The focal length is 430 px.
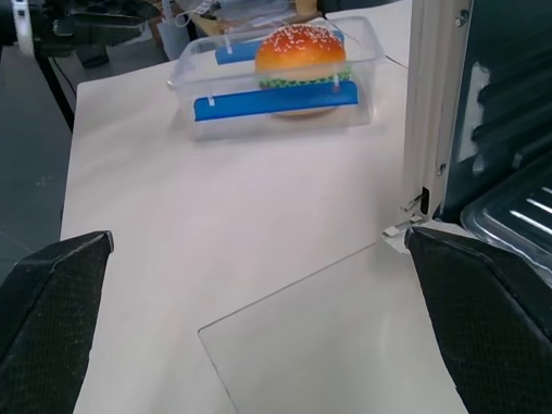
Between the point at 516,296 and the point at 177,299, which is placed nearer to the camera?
the point at 516,296

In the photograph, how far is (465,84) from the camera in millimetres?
203

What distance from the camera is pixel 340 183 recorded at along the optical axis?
0.334m

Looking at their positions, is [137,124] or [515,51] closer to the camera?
[515,51]

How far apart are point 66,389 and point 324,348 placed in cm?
16.9

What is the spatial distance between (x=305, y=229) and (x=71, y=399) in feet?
0.756

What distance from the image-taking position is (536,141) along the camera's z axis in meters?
0.260

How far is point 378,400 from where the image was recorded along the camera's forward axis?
19.8cm

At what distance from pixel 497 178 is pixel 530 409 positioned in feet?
0.720

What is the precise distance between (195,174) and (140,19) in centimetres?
15.0

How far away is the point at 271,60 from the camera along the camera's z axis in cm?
40.5

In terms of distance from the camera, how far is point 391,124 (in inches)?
15.31

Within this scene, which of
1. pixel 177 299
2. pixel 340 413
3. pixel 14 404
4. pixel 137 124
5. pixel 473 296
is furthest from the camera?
pixel 137 124

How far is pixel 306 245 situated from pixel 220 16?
0.819 metres

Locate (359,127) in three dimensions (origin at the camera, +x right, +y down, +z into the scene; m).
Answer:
(0.074, -0.071, 0.392)

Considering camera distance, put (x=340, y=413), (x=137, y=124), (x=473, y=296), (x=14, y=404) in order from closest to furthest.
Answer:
(x=14, y=404) → (x=473, y=296) → (x=340, y=413) → (x=137, y=124)

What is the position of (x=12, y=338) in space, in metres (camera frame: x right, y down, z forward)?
(-0.036, 0.018, 0.056)

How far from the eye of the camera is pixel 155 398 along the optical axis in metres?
0.212

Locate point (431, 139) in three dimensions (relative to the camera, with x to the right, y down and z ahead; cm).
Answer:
(7.7, -3.4, 21.9)

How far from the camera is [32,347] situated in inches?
2.36

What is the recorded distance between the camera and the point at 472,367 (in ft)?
0.256

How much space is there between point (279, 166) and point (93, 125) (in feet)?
0.804

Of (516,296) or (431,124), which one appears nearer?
(516,296)
